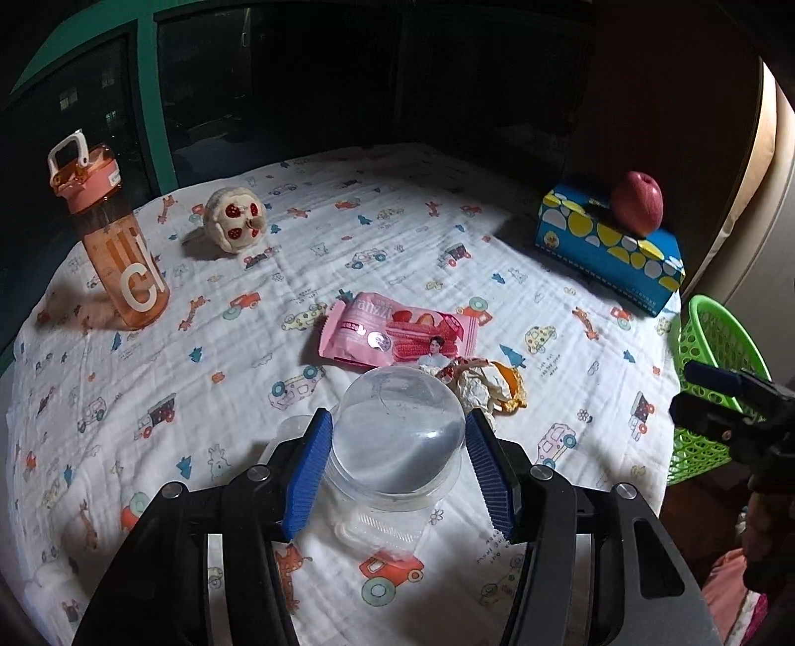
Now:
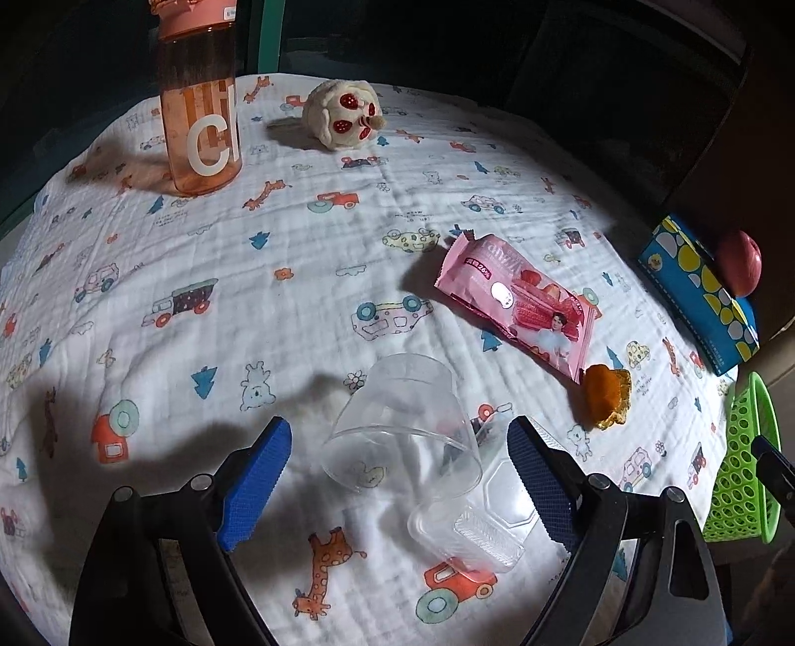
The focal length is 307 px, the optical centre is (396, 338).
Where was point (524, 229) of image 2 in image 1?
[405, 267]
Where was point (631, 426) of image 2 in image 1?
[540, 408]
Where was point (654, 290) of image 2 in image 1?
[559, 265]
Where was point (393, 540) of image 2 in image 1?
[330, 545]
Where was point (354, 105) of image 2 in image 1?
[237, 212]
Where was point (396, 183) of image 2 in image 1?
[289, 268]
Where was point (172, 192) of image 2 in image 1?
[124, 328]
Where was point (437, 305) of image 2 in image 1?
[329, 368]
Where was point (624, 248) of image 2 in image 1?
[519, 238]
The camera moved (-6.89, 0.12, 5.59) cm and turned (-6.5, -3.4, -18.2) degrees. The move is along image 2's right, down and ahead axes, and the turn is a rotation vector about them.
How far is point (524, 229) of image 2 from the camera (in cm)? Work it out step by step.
Match in image 1: (405, 267)
Lens distortion: too large to triangulate
Depth: about 27.7 cm
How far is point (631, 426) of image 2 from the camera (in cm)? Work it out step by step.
Match in image 1: (540, 408)
Lens distortion: too large to triangulate
Depth: about 18.0 cm
